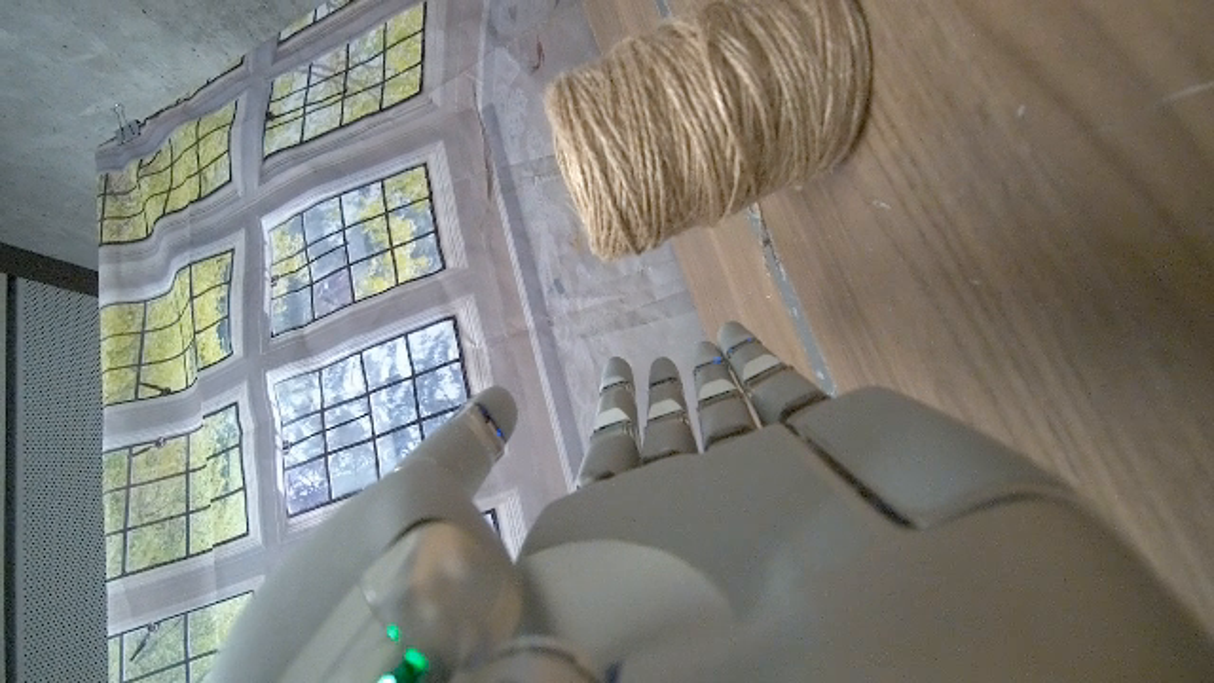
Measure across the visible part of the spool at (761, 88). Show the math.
Real size ≈ 10.8 cm
Endpoints: (565, 178), (870, 40)
Apparent size = √((870 − 565)² + (178 − 40)²) = 335 px
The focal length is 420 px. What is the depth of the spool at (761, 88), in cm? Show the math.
Depth = focal length × real size / apparent size = 420 × 10.8 / 335 = 13.5 cm
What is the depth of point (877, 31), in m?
0.134
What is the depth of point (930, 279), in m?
0.145
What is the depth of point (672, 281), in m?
0.537
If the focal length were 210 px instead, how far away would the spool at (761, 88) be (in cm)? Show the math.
Depth = focal length × real size / apparent size = 210 × 10.8 / 335 = 6.8 cm
